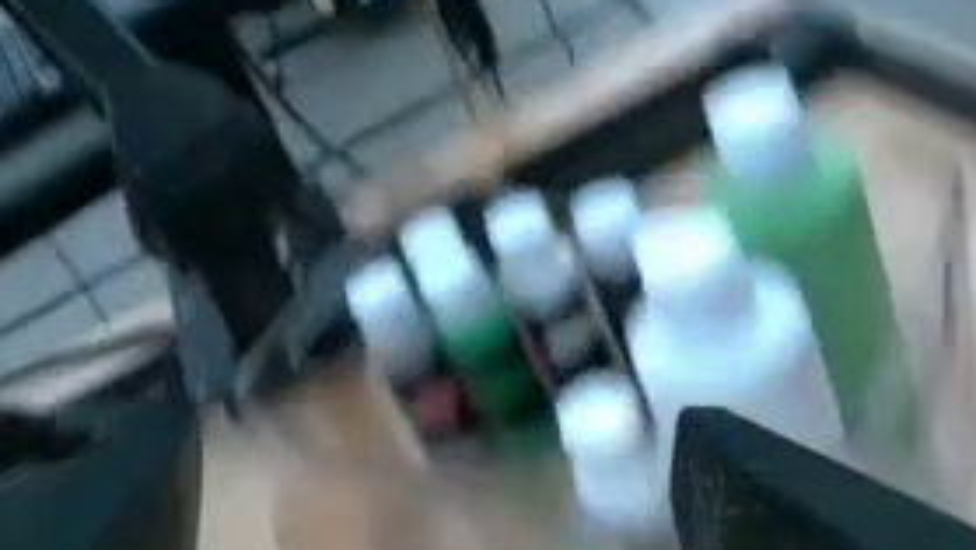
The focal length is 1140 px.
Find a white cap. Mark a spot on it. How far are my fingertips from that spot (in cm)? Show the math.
Where the fingertips would meet: pixel (448, 447), depth ≈ 10.9 cm
White cap: pixel (760, 124), depth ≈ 34.5 cm
Forward = object depth − fingertip depth = 34.5 − 10.9 = 23.6 cm
Right of the fingertips ≈ 11.8 cm
Down from the fingertips ≈ -5.8 cm
Total distance = √(forward² + right² + down²) = √(23.6² + 11.8² + (-5.8)²) = 27.0 cm
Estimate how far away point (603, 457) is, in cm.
36.2
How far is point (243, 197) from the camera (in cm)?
62.5
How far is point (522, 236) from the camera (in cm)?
48.6
